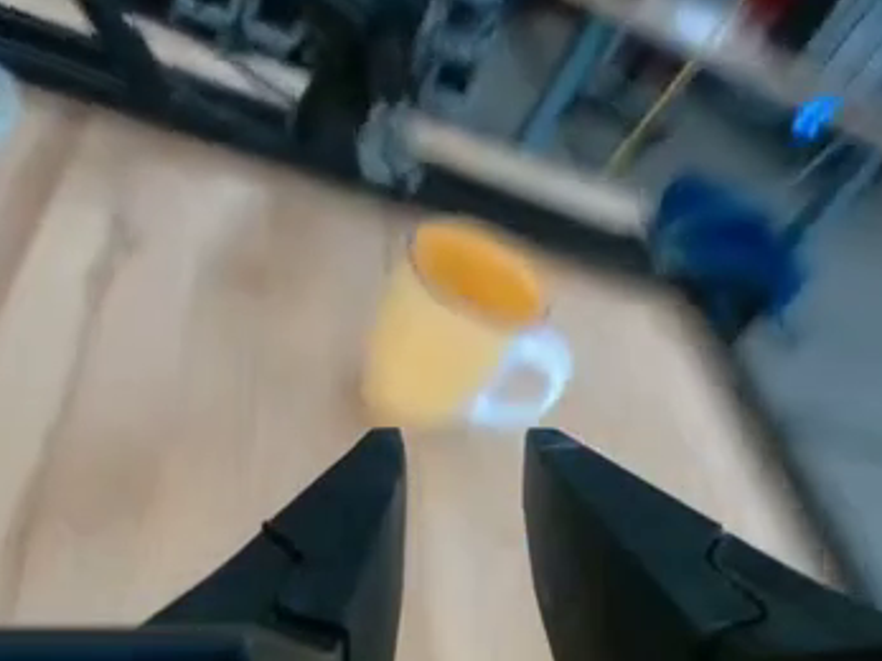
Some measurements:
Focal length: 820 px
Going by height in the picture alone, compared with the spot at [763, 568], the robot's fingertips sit higher.
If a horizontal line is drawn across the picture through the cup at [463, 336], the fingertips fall below it.
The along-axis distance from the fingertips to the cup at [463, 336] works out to 30.3 centimeters.
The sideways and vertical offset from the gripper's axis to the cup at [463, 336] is 3.2 centimeters right and 10.2 centimeters down.
